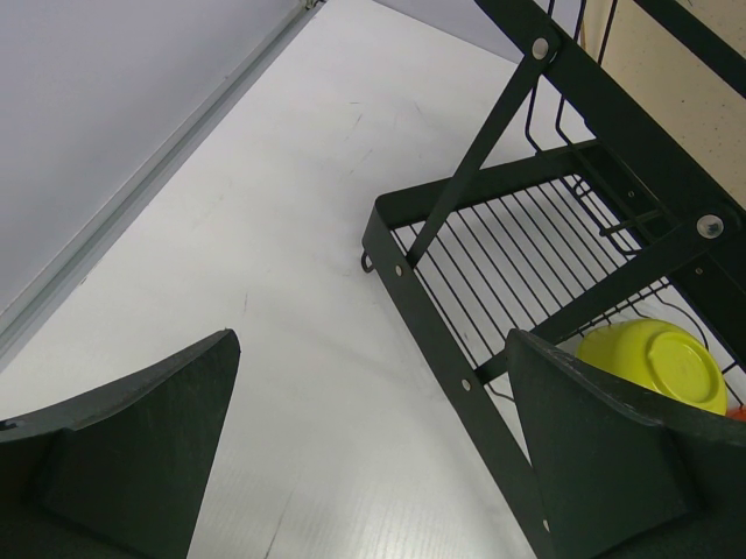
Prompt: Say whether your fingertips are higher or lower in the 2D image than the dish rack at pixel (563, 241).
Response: The fingertips are lower in the 2D image.

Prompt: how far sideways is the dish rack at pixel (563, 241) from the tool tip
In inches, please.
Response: Roughly 7.6 in to the right for the dish rack at pixel (563, 241).

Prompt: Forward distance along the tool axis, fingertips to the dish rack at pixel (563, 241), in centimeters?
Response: Looks like 24.7 cm.

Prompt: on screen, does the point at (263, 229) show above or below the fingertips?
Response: In the image, the point at (263, 229) is above the fingertips.

